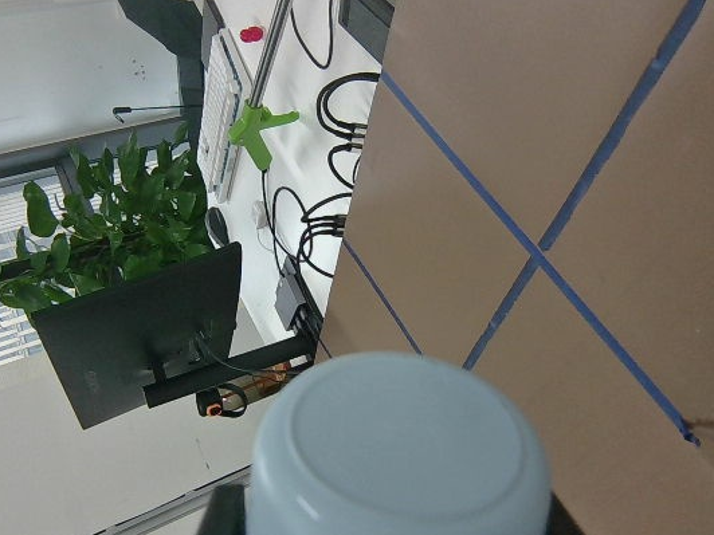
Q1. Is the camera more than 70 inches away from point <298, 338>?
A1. no

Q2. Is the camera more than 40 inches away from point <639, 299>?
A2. no

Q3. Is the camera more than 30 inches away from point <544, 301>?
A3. no

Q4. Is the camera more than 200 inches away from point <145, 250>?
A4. no

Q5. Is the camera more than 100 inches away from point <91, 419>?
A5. no

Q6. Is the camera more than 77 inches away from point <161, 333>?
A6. no

